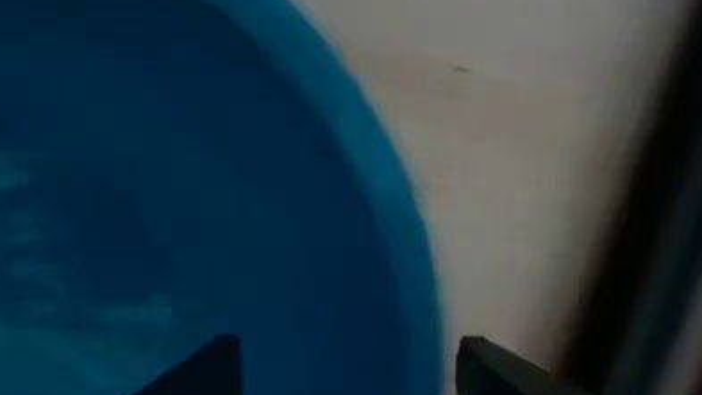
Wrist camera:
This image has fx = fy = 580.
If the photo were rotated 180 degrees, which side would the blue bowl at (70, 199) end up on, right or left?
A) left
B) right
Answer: B
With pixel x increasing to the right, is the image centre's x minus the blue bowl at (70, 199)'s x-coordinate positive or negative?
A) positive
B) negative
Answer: A
